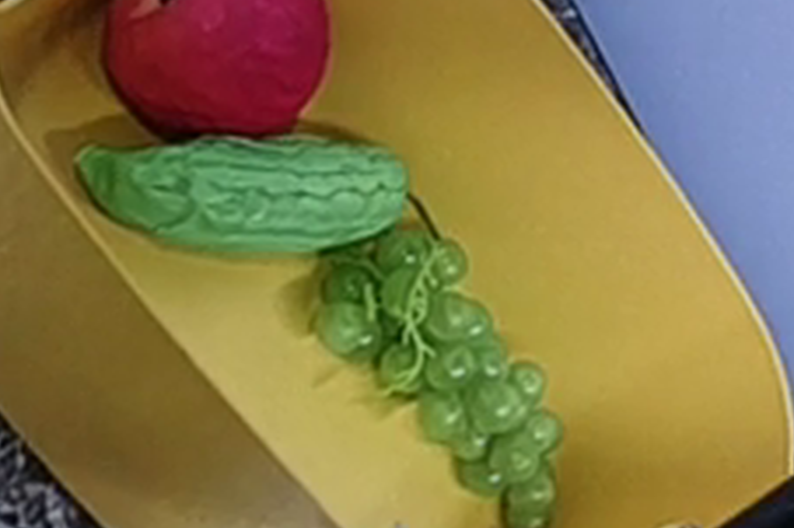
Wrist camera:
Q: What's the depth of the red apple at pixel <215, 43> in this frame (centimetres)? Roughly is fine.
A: Relative to the camera, the red apple at pixel <215, 43> sits at a depth of 39 cm.
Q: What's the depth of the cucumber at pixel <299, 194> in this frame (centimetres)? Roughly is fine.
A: Relative to the camera, the cucumber at pixel <299, 194> sits at a depth of 41 cm.
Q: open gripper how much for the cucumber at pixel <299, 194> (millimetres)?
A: The real width of the cucumber at pixel <299, 194> is roughly 38 mm.
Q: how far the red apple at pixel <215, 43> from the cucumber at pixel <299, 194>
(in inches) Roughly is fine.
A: Measured in 3D, the distance from the red apple at pixel <215, 43> to the cucumber at pixel <299, 194> is 2 in.
